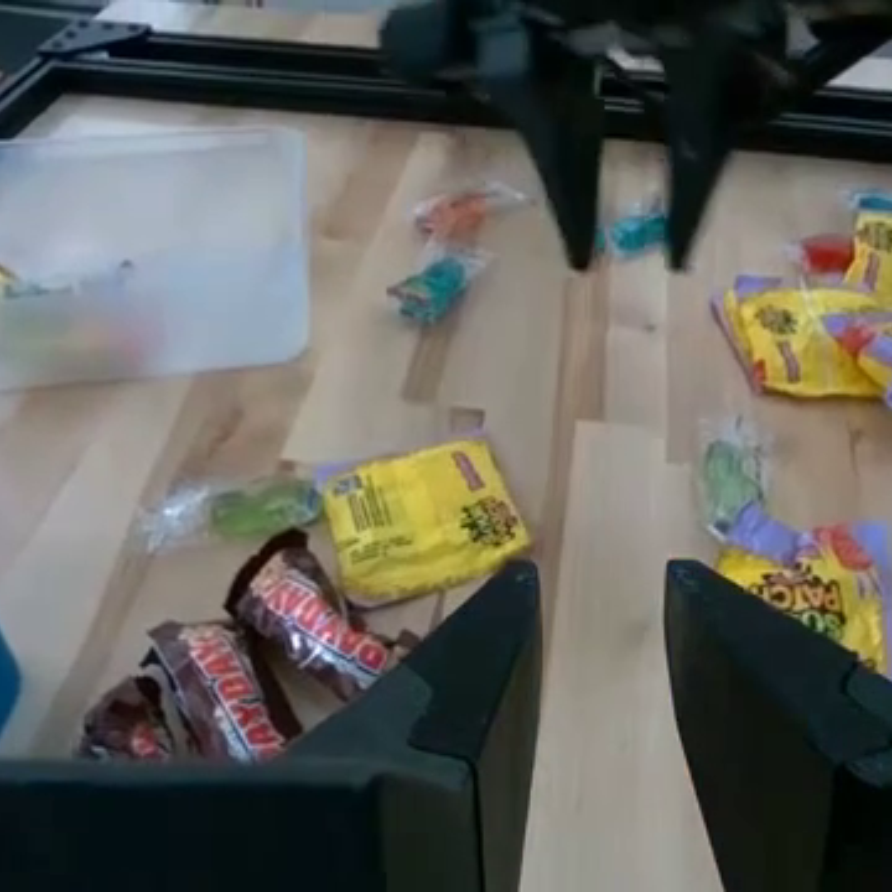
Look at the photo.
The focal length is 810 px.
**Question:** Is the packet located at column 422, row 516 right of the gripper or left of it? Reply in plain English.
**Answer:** To center on the packet located at column 422, row 516, the arm must translate left.

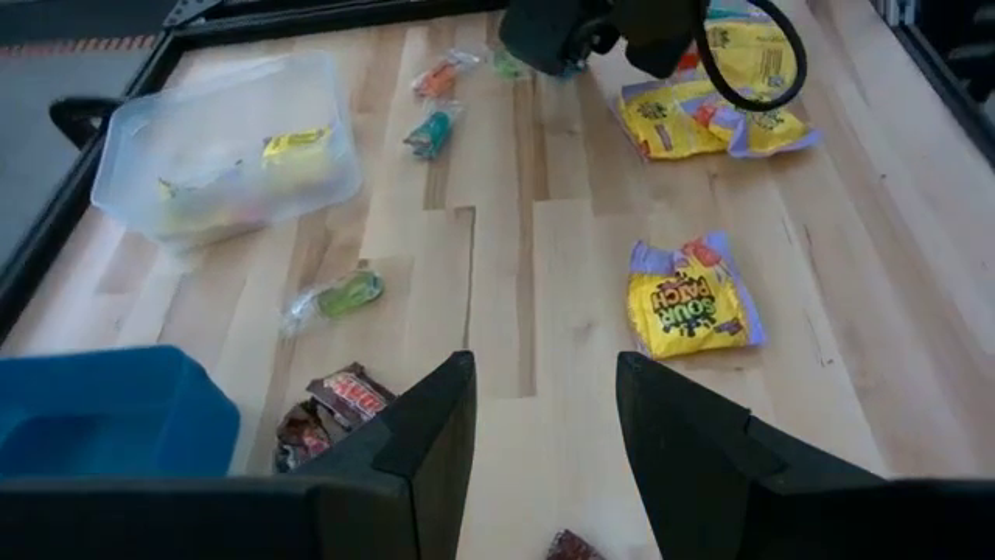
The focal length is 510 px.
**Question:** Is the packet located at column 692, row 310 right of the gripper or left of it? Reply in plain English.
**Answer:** To center on the packet located at column 692, row 310, the arm must translate right.

